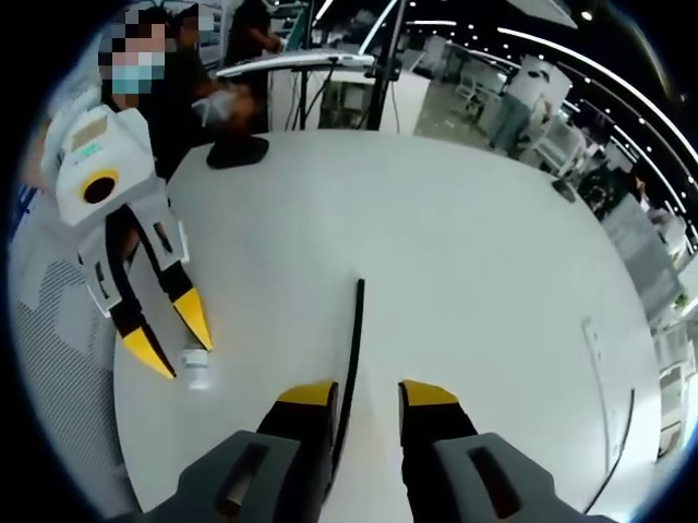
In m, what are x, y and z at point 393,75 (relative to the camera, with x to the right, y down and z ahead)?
(0.075, -0.438, 0.373)

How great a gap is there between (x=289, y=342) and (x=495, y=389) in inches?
7.23

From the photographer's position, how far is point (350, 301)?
0.629 ft

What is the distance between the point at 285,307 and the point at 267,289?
24mm

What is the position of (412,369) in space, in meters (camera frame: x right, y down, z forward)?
(0.042, 0.077, 0.167)

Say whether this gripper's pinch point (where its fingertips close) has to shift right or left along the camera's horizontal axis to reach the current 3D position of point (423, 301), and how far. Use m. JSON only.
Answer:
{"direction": "right", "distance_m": 0.054}

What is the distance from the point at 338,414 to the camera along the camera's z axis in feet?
0.461

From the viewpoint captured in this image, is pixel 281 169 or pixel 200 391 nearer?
pixel 200 391

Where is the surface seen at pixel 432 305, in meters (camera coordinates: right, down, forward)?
(0.066, 0.031, 0.201)

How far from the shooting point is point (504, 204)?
1.076 ft

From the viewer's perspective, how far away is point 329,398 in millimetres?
88

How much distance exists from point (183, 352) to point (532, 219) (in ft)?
1.714

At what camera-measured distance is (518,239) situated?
0.926 ft

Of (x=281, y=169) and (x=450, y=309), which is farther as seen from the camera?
(x=281, y=169)

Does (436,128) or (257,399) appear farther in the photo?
(436,128)

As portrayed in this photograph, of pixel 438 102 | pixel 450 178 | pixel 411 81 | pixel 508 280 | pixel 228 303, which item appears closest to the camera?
pixel 228 303

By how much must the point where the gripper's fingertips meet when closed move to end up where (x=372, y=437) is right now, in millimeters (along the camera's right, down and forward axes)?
(5, 57, 8)

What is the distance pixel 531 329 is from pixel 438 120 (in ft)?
11.309

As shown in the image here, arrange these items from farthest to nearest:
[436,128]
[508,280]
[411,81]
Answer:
[436,128], [411,81], [508,280]

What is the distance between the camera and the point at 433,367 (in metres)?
0.169

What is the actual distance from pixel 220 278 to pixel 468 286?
24.1 centimetres

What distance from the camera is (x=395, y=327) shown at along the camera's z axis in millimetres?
185

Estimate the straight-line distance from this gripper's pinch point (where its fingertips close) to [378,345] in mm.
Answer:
50

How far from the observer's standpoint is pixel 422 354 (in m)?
0.174

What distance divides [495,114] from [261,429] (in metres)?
3.823

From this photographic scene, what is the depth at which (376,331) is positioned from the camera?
0.593ft

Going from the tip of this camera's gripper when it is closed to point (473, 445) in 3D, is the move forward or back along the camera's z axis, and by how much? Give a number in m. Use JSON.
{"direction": "back", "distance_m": 0.082}
